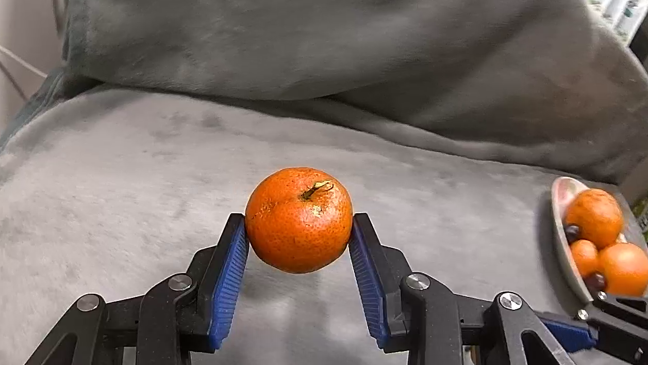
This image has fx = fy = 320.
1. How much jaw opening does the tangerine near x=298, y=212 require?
around 1.5 inches
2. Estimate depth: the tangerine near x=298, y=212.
around 4.0 inches
